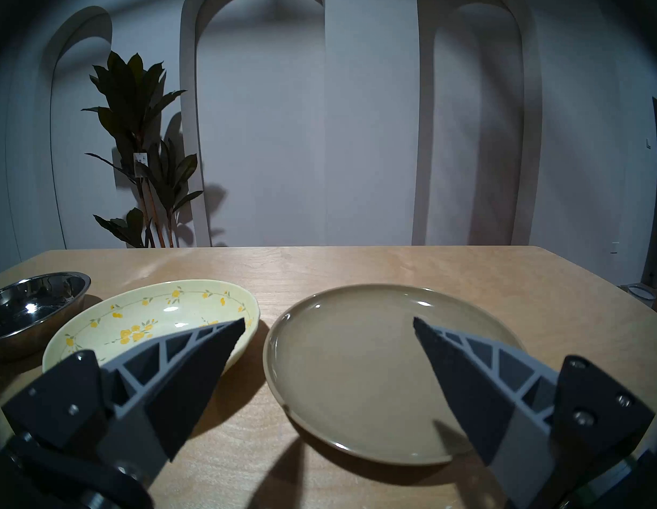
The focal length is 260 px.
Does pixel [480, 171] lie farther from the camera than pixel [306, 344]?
yes

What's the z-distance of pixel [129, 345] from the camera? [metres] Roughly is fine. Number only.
0.2

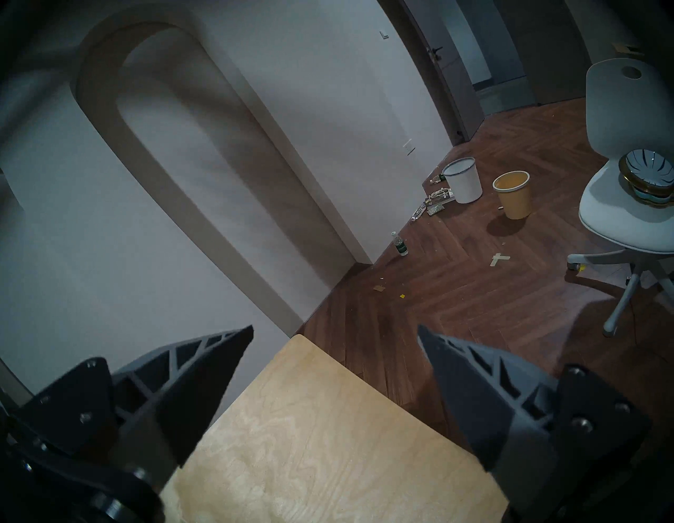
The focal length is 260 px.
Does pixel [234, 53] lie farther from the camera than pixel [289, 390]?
yes

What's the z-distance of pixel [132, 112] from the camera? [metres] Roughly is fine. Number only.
1.1

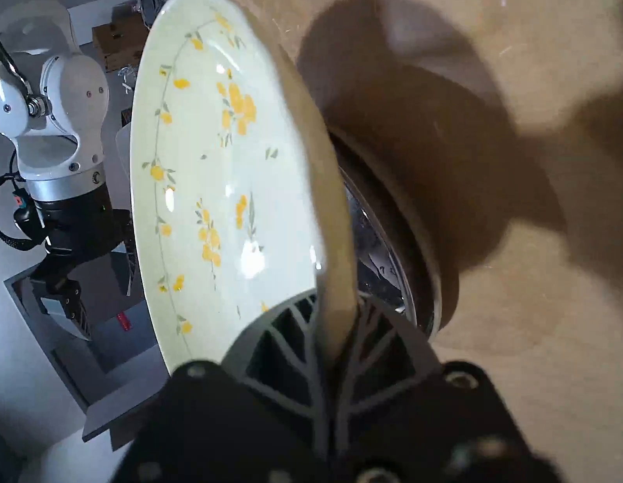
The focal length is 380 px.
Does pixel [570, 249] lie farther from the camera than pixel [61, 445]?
no

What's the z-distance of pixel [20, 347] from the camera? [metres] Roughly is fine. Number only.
3.3

